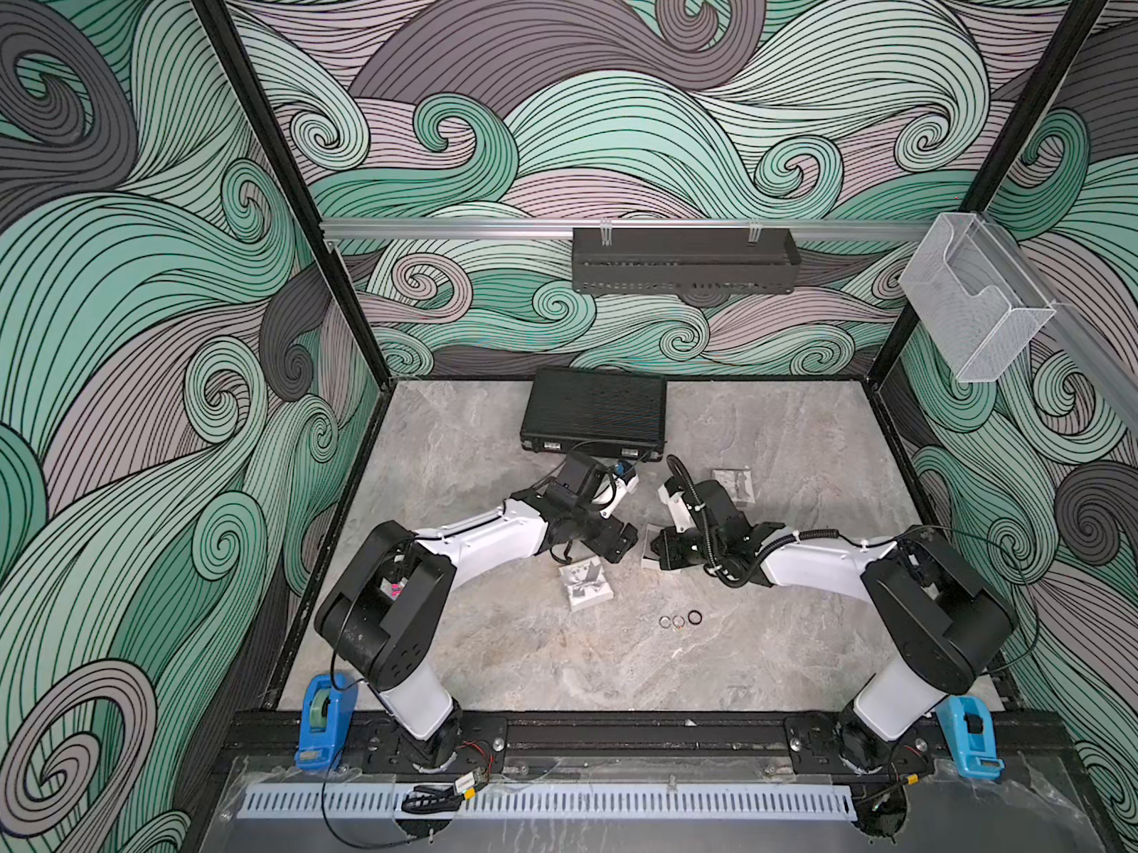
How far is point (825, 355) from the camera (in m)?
1.243
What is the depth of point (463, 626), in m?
0.866
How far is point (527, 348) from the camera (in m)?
1.217
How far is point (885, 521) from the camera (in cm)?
98.6
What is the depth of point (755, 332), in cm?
119.4
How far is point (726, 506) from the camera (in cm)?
73.3
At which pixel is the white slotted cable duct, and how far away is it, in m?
(804, 800), 0.712 m
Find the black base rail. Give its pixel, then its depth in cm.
(814, 745), 74.1 cm
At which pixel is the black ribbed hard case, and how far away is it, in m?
(624, 400), 1.110 m
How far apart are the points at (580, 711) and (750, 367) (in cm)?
84.0
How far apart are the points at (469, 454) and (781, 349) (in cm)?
75.6
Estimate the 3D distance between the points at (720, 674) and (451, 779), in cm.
42.1
